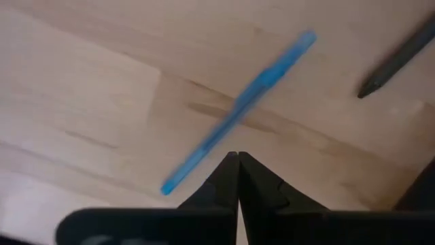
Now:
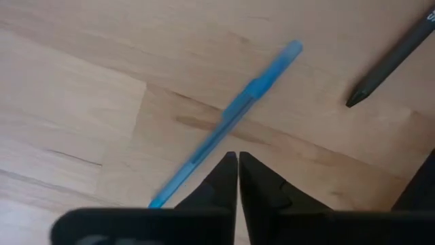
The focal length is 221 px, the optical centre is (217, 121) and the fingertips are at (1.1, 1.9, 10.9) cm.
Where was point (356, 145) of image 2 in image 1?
[365, 137]
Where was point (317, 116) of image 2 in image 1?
[327, 107]
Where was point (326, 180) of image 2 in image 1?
[334, 171]
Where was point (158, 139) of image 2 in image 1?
[171, 125]
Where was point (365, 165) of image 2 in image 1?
[373, 157]
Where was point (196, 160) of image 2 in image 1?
[207, 147]
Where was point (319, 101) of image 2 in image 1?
[331, 92]
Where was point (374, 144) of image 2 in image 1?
[384, 136]
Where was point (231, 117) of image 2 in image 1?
[241, 106]
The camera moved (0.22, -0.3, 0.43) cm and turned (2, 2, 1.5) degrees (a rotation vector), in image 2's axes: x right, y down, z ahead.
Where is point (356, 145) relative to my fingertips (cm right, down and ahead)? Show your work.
In image 1: (365, 137)
Lens distortion: small
Corrected for the turn = (365, 137) rotated by (-2, -2, -1.5) degrees = (355, 141)
Parallax in y = 141 − 145 = -4 px, too small to triangulate
Estimated depth ≈ 15.5 cm
Right of the camera = (x − centre x) × depth / focal length = (356 − 217) × 15.5 / 221 = 9.7 cm
Down from the camera = (y − centre y) × depth / focal length = (145 − 121) × 15.5 / 221 = 1.7 cm
From the fingertips = (right, down, depth) − fingertips = (9.7, 1.7, 15.5) − (1.1, 1.9, 10.9) = (8.6, -0.2, 4.6) cm
Is that point where the fingertips would close? no
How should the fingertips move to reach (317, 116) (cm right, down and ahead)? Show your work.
In image 1: (327, 107)
Lens distortion: small
Corrected for the turn = (327, 107) rotated by (-2, -2, -1.5) degrees = (317, 112)
Parallax in y = 112 − 116 = -4 px, too small to triangulate
Estimated depth ≈ 14.7 cm
Right of the camera = (x − centre x) × depth / focal length = (317 − 217) × 14.7 / 221 = 6.7 cm
Down from the camera = (y − centre y) × depth / focal length = (116 − 121) × 14.7 / 221 = -0.3 cm
From the fingertips = (right, down, depth) − fingertips = (6.7, -0.3, 14.7) − (1.1, 1.9, 10.9) = (5.6, -2.2, 3.8) cm
Is that point where the fingertips would close? no
